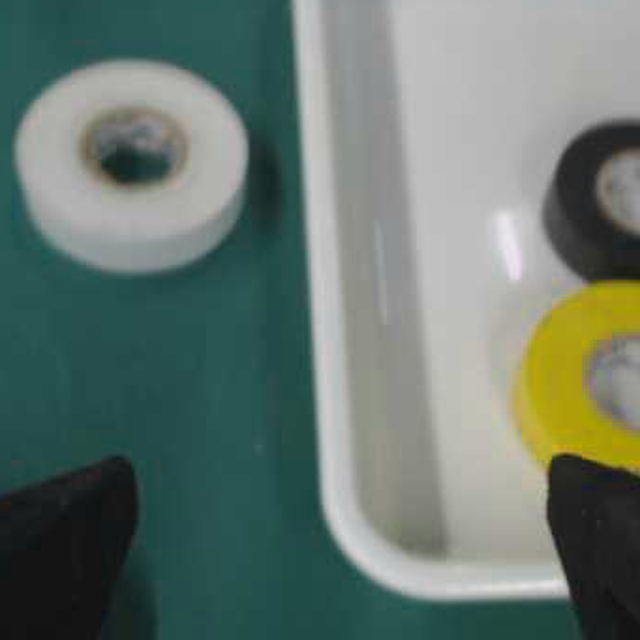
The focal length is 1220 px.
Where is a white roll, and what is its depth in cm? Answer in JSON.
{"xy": [132, 147], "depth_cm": 42.9}
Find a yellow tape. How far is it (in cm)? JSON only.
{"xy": [586, 335], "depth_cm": 39.2}
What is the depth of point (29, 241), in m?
0.408
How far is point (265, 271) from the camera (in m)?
0.413
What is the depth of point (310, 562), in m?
0.367
